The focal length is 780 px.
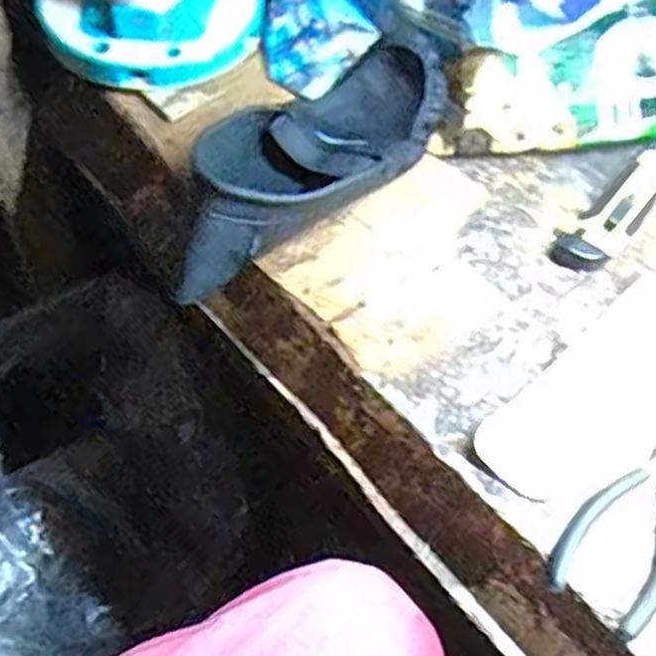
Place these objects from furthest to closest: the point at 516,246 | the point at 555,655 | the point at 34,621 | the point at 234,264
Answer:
the point at 34,621
the point at 516,246
the point at 234,264
the point at 555,655

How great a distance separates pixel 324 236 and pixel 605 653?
0.317 metres

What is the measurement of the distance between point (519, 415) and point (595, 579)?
0.100 m

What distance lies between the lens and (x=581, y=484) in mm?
452

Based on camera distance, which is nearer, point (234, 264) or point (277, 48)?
point (234, 264)

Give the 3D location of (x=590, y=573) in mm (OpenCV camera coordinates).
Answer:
(142, 133, 421)

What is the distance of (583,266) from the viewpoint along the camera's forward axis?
555 millimetres

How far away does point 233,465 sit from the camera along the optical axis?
32.41 inches

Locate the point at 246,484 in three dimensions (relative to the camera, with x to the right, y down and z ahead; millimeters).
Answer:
(-86, 164, 817)

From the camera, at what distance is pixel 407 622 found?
1.483 feet

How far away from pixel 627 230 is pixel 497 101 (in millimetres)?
134

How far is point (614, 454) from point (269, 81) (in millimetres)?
395

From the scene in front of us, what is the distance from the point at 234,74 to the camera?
63.5cm

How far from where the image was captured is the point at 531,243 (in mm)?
568

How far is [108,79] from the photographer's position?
606mm

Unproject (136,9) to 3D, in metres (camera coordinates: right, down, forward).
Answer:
(-0.145, -0.242, 0.594)

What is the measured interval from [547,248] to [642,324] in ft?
0.288

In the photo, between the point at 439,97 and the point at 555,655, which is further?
the point at 439,97

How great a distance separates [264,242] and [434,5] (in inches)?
9.55

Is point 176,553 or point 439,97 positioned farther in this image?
point 176,553

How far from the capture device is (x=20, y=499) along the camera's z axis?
83.7 centimetres

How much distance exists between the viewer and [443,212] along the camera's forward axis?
0.576 m

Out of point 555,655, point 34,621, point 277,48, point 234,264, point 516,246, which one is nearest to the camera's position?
point 555,655
